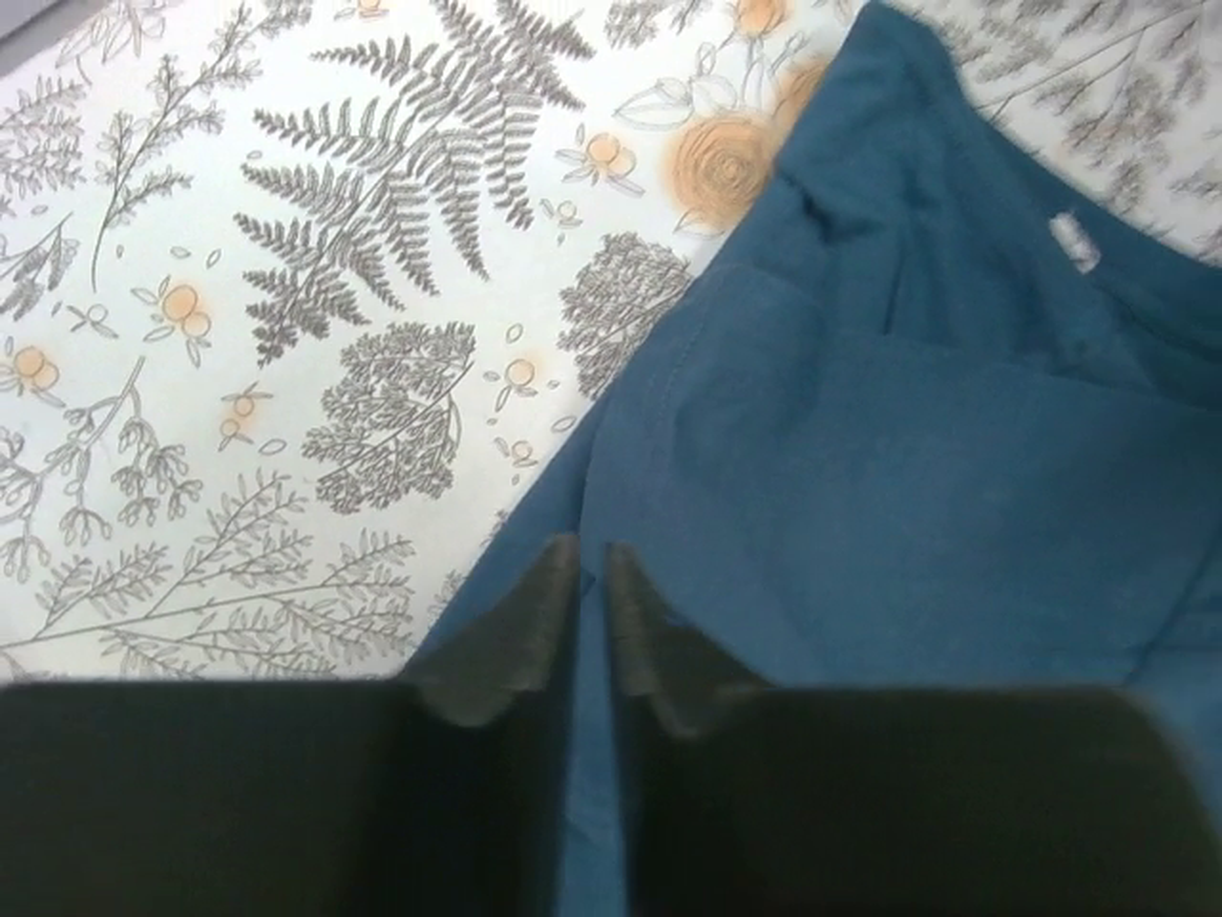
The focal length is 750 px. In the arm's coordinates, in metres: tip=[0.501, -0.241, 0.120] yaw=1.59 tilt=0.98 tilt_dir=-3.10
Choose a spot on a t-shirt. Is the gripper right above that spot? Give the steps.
T-shirt: at (909, 449)
Going straight down, the gripper lands at: (601, 550)
Gap right in the picture ≈ 0.096 m
Gap up in the picture ≈ 0.031 m
Picture right, in the arm's axes = (cos(yaw), sin(yaw)) = (cos(1.59), sin(1.59)) = (-0.019, 1.000)
Picture up, in the arm's axes = (-sin(yaw), cos(yaw)) = (-1.000, -0.019)
Move = gap right × picture right + gap up × picture up = 0.096 × (-0.019, 1.000) + 0.031 × (-1.000, -0.019) = (-0.033, 0.095) m
New position = tip + move = (0.501, -0.241) + (-0.033, 0.095) = (0.468, -0.146) m
Distance to move = √((-0.033)² + 0.095²) = 0.101 m
Lined up (within 0.02 m)? 0.101 ≥ 0.02, so no
